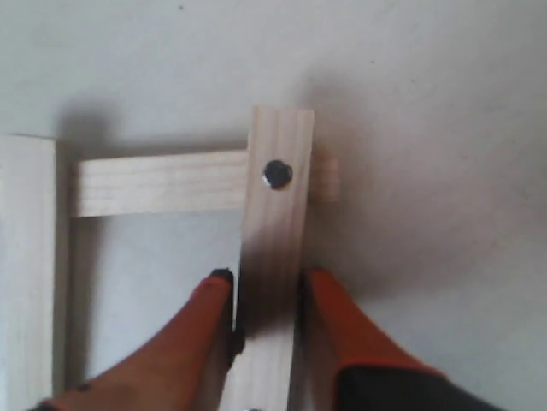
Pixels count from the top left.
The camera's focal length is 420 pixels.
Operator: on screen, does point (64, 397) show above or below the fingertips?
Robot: Below.
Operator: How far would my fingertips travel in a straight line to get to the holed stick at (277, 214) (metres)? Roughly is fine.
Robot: 0.03 metres.
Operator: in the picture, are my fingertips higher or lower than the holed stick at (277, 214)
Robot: Lower.
